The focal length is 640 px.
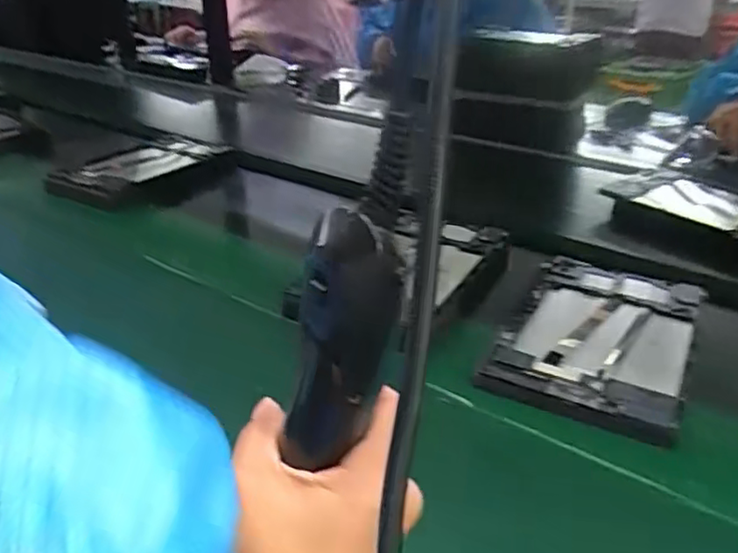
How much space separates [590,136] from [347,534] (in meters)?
1.071

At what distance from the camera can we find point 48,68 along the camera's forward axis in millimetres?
1932

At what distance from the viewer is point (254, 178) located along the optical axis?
40.26 inches

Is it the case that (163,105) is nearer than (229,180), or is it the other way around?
(229,180)

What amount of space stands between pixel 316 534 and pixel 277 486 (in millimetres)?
26

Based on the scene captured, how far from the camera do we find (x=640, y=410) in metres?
0.477

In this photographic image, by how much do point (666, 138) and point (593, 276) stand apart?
2.068ft

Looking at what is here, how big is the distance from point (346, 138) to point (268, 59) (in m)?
0.584

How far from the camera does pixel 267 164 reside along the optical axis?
1.026 meters

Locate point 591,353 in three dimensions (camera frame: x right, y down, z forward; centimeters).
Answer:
(19.1, 6.6, 55.4)

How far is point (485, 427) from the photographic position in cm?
48.0

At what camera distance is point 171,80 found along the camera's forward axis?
5.473ft

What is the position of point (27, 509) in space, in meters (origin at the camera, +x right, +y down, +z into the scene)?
(-0.077, 0.053, 0.146)

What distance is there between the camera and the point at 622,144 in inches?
44.07

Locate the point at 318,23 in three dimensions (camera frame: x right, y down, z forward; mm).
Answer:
(-153, -764, 1942)

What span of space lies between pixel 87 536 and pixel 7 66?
2259 millimetres

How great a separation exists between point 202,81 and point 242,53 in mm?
363

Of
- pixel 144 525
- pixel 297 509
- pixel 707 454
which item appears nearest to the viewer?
pixel 144 525

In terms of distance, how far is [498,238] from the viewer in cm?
72.5

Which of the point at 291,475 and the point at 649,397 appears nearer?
the point at 291,475

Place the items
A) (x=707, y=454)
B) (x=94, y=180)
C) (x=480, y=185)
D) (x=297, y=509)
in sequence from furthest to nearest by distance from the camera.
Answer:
(x=480, y=185) > (x=94, y=180) > (x=707, y=454) > (x=297, y=509)

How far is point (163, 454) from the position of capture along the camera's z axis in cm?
16.9

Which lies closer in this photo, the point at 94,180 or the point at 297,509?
the point at 297,509
